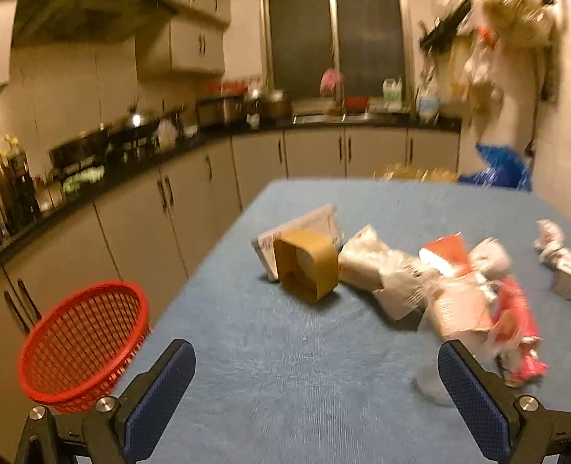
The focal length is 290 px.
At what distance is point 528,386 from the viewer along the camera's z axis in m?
0.138

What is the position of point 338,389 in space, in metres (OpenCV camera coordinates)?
(0.037, 0.114, 0.182)

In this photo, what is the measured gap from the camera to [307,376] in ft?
0.648

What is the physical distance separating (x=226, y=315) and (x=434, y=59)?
6.806 feet

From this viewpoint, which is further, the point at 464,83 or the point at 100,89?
the point at 100,89

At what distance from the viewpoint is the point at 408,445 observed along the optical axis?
131 millimetres

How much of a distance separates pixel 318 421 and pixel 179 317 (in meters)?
0.178

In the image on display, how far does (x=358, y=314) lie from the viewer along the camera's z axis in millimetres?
255

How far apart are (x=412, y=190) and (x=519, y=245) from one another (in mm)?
279

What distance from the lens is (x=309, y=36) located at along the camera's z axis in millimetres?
1902

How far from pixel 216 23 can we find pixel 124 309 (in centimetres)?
227.5

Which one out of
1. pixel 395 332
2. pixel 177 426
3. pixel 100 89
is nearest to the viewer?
pixel 177 426

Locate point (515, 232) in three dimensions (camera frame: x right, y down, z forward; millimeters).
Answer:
(381, -8, 365)

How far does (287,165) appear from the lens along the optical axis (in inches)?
69.85

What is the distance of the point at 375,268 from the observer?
240 millimetres

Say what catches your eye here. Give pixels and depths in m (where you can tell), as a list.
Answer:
- orange carton (455, 289): 0.208 m
- crumpled white bag (381, 270): 0.233 m
- blue table (301, 405): 0.173 m
- brown tape roll (306, 263): 0.273 m
- red wrapper (518, 335): 0.135 m
- red mesh basket (85, 342)

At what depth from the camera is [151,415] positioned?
0.222 feet

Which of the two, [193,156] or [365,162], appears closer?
[193,156]
